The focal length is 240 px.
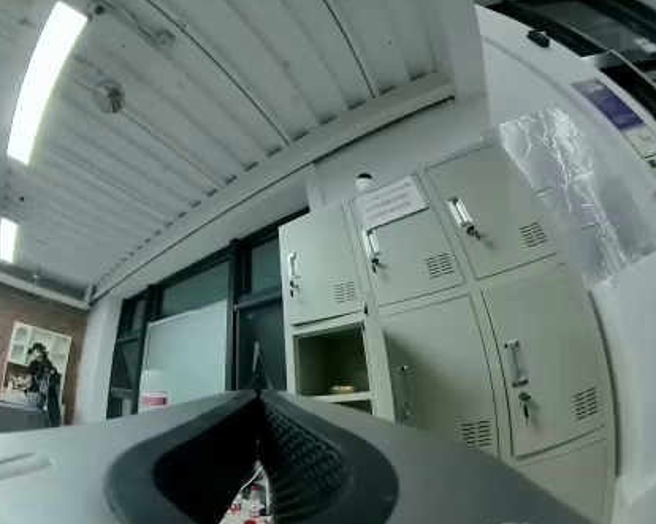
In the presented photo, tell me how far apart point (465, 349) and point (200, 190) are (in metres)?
2.29

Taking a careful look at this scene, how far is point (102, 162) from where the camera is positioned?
1404mm

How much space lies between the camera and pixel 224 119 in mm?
1524

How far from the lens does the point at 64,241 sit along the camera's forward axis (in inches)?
75.79

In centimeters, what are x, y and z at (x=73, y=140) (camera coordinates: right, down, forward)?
(-191.5, -106.1, 112.3)

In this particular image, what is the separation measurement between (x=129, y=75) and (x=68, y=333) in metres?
4.34

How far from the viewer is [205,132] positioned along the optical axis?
61.43 inches

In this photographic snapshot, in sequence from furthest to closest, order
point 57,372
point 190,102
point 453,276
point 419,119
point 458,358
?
point 57,372 > point 419,119 > point 190,102 > point 453,276 > point 458,358

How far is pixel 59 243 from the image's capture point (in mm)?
1918

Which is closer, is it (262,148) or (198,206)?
(262,148)

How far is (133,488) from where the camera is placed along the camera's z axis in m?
0.03

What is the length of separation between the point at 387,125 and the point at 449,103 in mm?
465

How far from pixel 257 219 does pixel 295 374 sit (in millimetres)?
1650

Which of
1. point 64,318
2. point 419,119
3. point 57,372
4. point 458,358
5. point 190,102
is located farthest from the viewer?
point 64,318

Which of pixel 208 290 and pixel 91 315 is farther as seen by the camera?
pixel 91 315

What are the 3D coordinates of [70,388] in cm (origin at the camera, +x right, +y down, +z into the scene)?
(-417.0, 212.8, 218.8)

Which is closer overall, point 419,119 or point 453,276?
point 453,276

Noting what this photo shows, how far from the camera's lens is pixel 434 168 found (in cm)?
83.1

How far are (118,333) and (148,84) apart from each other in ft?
11.62

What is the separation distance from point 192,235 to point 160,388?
4.936 feet

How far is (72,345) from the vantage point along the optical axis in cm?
247.6

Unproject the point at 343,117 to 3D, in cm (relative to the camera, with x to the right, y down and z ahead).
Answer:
(15.1, -107.4, 170.7)

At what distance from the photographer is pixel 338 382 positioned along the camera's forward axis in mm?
1068
